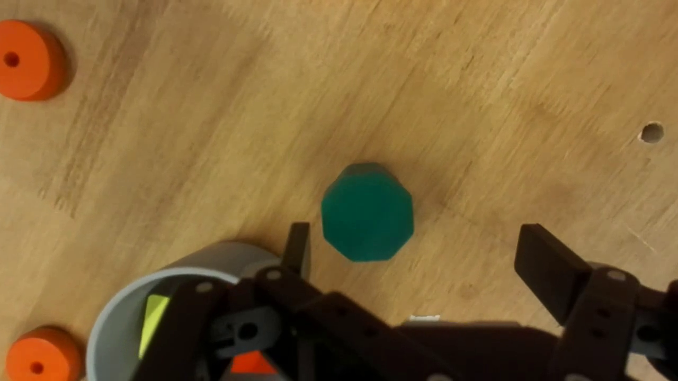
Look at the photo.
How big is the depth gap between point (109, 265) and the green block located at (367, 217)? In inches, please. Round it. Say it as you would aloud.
two inches

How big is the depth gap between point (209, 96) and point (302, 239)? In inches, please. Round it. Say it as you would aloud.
two inches

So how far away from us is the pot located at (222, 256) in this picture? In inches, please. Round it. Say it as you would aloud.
seven inches

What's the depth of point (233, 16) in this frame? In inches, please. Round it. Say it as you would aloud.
seven inches

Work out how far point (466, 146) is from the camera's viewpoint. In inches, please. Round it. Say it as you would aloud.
seven inches

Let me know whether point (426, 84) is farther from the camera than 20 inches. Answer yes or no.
no

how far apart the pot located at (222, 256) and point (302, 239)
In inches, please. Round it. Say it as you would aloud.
two inches

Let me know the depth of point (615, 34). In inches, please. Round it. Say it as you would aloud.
seven inches

